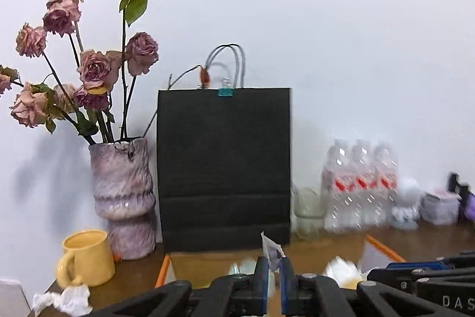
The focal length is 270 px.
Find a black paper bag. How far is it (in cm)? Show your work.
Location: (223, 168)
Endpoints: (156, 170), (290, 169)
Size in pixels = √((290 - 156)² + (170 - 169)²) = 134 px
Actual size ≈ 24.7 cm
Distance = focal length × actual size / size in pixels = 270 × 24.7 / 134 = 49.8 cm
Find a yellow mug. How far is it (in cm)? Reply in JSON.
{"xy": [88, 259], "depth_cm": 37.2}
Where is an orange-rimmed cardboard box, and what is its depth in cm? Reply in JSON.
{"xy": [382, 249], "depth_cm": 39.4}
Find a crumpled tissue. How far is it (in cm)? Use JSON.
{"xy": [62, 299], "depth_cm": 30.6}
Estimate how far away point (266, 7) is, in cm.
51.9
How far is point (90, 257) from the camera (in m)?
0.38
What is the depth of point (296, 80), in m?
0.58
